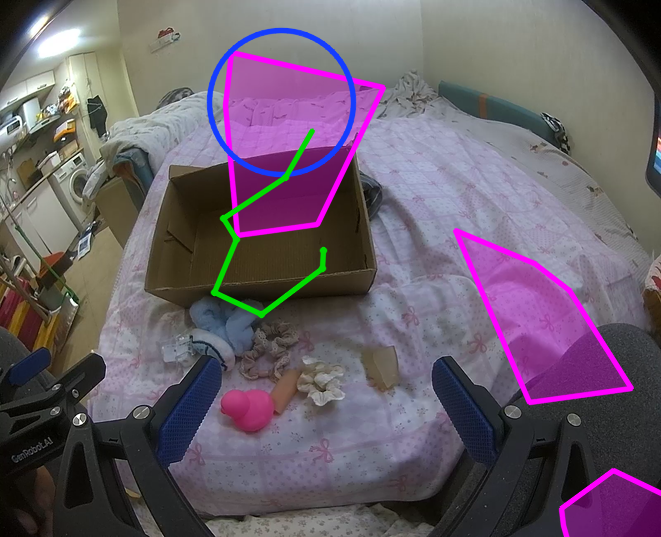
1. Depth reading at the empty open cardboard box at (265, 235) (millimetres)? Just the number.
382
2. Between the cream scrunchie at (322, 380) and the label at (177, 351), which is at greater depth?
label
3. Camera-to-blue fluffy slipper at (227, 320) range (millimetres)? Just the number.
279
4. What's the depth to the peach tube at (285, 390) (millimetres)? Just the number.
245
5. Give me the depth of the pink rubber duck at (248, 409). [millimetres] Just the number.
209
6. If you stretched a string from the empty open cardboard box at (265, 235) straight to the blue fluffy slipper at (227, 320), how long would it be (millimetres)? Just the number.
159
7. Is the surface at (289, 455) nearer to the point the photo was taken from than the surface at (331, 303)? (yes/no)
Yes.
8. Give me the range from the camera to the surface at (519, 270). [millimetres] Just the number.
280
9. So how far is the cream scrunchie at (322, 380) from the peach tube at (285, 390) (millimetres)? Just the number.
46
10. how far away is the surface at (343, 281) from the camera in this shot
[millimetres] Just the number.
273
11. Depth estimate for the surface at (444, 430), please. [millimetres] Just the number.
201
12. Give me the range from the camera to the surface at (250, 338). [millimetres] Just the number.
275
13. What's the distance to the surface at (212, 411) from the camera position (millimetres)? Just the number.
228
